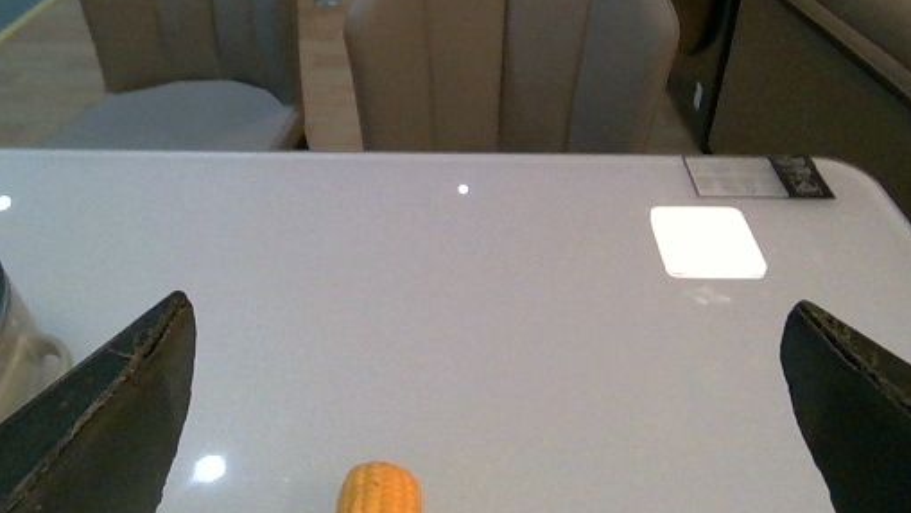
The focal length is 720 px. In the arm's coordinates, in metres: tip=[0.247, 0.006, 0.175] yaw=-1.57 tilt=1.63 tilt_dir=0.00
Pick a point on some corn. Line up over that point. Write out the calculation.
Corn: pixel (379, 503)
Going straight down, the gripper lands: below the picture
Offset right in the picture ≈ -0.044 m
Offset up in the picture ≈ 0.177 m
Picture right, in the arm's axes = (cos(yaw), sin(yaw)) = (cos(-1.57), sin(-1.57)) = (0.001, -1.000)
Picture up, in the arm's axes = (-sin(yaw), cos(yaw)) = (1.000, 0.001)
Move = offset right × picture right + offset up × picture up = -0.044 × (0.001, -1.000) + 0.177 × (1.000, 0.001) = (0.177, 0.044) m
Target = tip + move = (0.247, 0.006) + (0.177, 0.044) = (0.424, 0.050) m
Distance to move = √(0.177² + 0.044²) = 0.182 m
Lined up already (within 0.02 m)? 0.182 ≥ 0.02, so no
